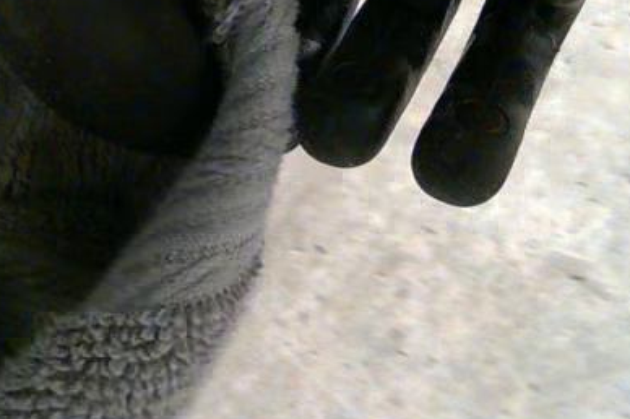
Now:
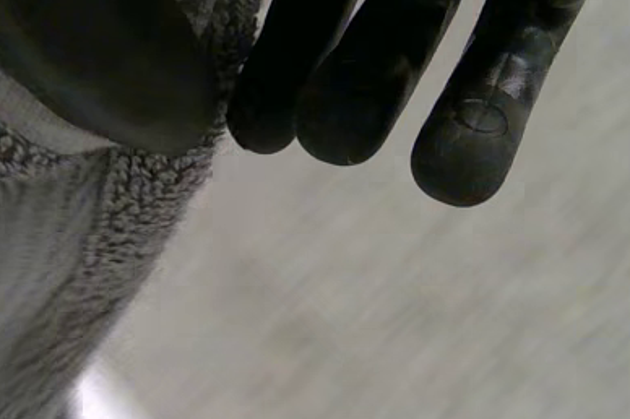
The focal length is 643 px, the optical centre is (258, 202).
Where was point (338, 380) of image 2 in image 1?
out of view
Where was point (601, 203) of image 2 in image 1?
out of view
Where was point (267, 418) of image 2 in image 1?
out of view
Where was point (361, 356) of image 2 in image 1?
out of view
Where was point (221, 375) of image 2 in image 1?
out of view
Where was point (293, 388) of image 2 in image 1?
out of view
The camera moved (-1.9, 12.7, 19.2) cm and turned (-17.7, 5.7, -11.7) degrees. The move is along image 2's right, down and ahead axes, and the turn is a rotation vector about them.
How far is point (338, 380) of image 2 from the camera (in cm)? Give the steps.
Match in image 1: out of view, so can't triangulate
Depth by eye ~ 52.6 cm
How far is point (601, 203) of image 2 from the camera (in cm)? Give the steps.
Match in image 1: out of view, so can't triangulate
Depth by eye ~ 49.2 cm
